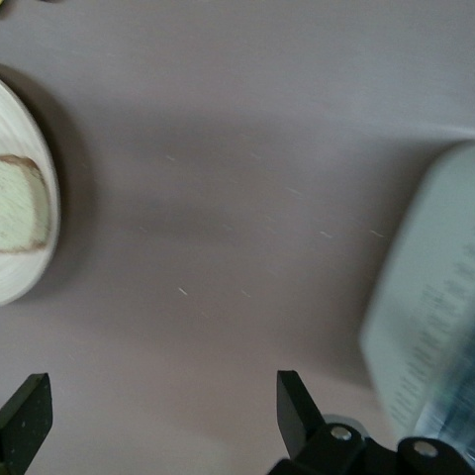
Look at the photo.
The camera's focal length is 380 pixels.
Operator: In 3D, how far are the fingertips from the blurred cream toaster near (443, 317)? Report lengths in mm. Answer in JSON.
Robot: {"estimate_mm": 195}
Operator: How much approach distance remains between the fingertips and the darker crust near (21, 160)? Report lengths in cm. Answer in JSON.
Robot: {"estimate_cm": 26.5}
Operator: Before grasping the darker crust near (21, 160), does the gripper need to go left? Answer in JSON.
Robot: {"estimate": true}
